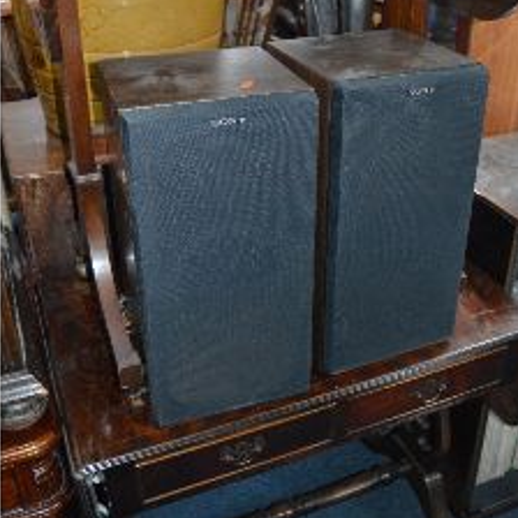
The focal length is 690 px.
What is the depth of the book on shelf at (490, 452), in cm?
164.2
